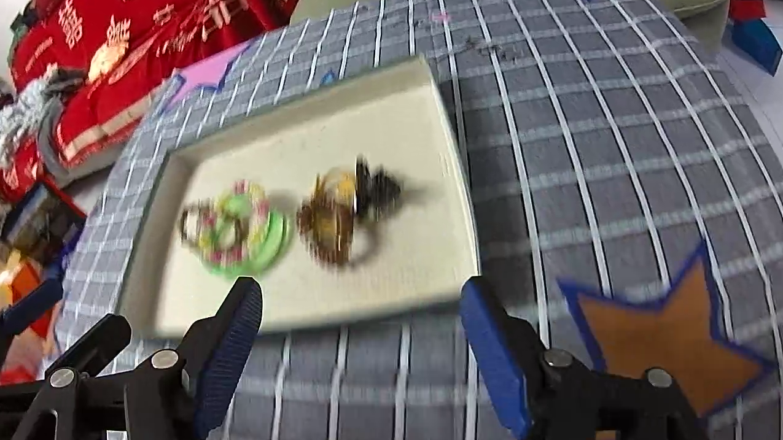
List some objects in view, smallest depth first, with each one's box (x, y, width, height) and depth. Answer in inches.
1. black hair clip: [356, 157, 46, 64], 9.7 in
2. white shallow box: [117, 58, 362, 280], 12.2 in

